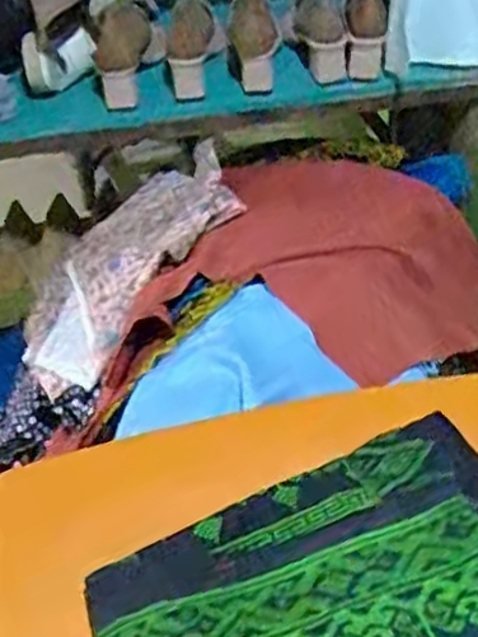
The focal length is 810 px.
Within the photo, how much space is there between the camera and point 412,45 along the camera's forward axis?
108.1 centimetres

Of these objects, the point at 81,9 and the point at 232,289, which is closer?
the point at 232,289

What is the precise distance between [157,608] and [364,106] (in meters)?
0.87

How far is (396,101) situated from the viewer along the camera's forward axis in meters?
1.20

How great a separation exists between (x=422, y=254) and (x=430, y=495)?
52.9 cm

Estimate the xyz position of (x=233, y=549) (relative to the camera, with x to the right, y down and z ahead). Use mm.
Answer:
(-4, 159, 555)

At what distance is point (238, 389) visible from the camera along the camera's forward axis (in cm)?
77.4

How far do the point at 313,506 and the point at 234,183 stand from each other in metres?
0.77

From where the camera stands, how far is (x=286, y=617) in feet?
1.72

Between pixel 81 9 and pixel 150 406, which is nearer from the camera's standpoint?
pixel 150 406

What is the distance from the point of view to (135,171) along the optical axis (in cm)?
198.1

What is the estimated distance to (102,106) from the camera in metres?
1.17

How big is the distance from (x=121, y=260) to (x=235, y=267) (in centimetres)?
25.3

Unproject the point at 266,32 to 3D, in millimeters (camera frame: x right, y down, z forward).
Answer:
(39, -405, 1143)

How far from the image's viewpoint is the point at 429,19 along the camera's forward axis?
1067mm

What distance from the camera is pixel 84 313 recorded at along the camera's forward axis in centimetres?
121.6

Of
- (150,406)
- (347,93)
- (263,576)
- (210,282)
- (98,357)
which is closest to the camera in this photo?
(263,576)

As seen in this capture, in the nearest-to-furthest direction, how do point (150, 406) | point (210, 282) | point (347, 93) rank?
point (150, 406)
point (210, 282)
point (347, 93)

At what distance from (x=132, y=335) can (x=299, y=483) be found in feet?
1.40

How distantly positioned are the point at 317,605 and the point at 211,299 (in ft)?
1.57

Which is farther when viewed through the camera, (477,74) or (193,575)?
(477,74)

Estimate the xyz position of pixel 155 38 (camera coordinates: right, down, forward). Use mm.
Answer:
(-120, -404, 1169)

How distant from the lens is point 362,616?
52.1 centimetres
